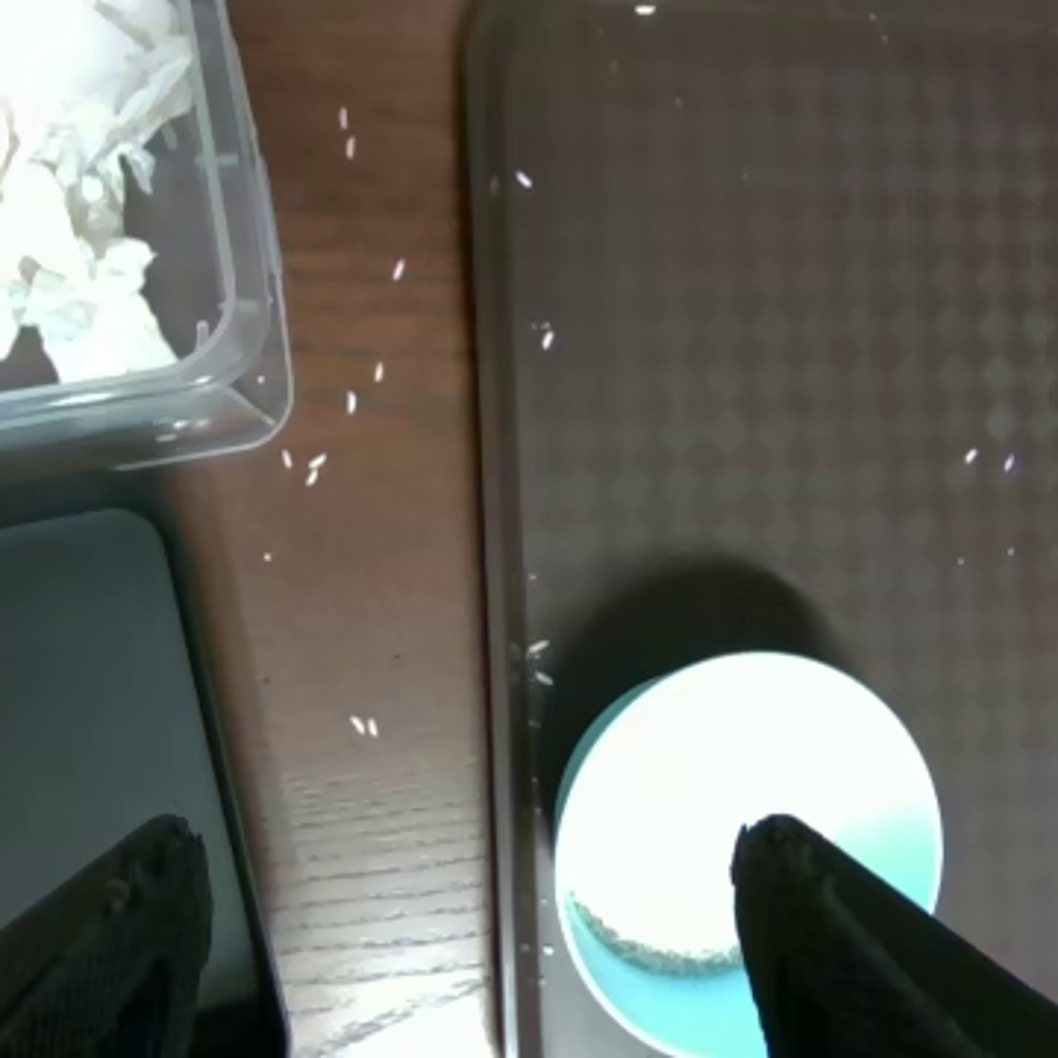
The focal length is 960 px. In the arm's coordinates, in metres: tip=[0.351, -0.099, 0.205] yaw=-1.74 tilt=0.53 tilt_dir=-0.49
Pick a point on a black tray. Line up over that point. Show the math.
Black tray: pixel (833, 207)
Where the gripper would land: (338, 666)
Offset right in the picture ≈ 0.168 m
Offset up in the picture ≈ 0.159 m
Picture right, in the arm's axes = (cos(yaw), sin(yaw)) = (cos(-1.74), sin(-1.74)) = (-0.168, -0.986)
Picture up, in the arm's axes = (-sin(yaw), cos(yaw)) = (0.986, -0.168)
Move = offset right * picture right + offset up * picture up = 0.168 * (-0.168, -0.986) + 0.159 * (0.986, -0.168) = (0.129, -0.192) m
Target = tip + move = (0.351, -0.099) + (0.129, -0.192) = (0.480, -0.291) m
Distance to move = sqrt(0.129^2 + (-0.192)^2) = 0.231 m
Lined up before moving (within 0.02 m)? 0.231 >= 0.02, so no
